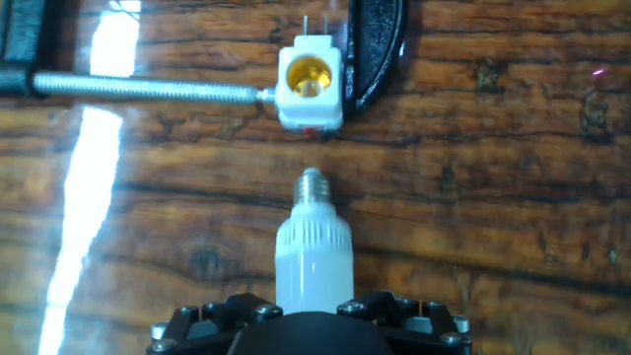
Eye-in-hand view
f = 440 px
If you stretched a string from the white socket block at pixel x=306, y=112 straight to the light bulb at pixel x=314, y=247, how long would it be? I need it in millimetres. ~85 mm.
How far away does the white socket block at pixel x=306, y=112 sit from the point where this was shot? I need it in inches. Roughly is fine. ~11 in.
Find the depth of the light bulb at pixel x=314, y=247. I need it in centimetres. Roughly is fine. ~27 cm.
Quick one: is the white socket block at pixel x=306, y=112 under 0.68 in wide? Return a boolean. False
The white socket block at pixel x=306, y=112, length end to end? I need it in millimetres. ~66 mm.
